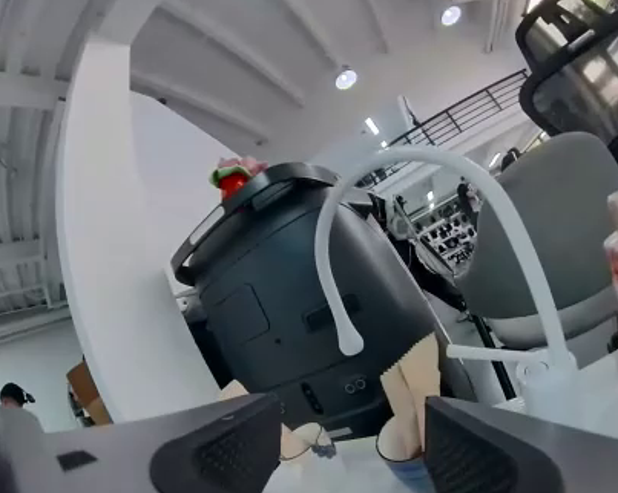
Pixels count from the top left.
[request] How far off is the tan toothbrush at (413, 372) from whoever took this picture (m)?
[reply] 0.12 meters
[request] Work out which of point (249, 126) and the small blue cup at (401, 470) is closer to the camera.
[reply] the small blue cup at (401, 470)
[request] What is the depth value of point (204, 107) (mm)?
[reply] 4742 millimeters
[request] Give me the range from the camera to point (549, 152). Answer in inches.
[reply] 8 inches
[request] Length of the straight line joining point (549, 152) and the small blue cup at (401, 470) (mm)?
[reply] 444 millimeters
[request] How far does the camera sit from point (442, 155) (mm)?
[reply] 164 millimeters
